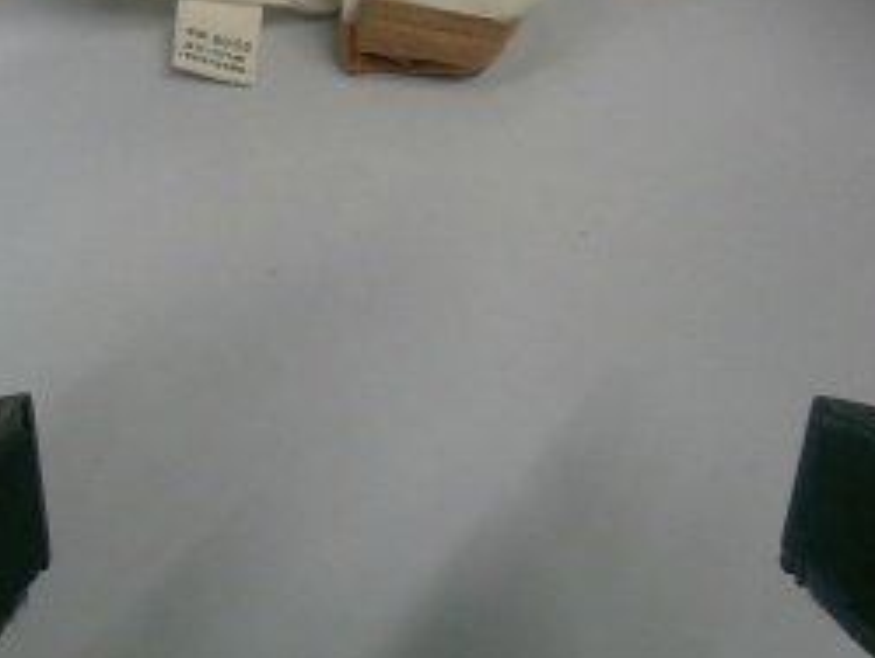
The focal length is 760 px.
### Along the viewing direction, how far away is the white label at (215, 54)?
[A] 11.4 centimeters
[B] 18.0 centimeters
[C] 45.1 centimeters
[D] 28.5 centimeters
B

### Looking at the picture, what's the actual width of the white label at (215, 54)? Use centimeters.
1.9 centimeters

